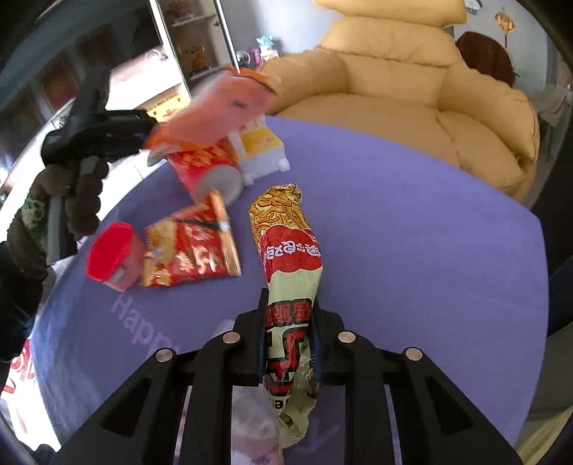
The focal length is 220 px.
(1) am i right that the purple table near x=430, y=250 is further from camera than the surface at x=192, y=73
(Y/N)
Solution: N
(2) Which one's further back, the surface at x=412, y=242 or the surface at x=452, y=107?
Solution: the surface at x=452, y=107
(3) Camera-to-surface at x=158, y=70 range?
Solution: 38.4 in
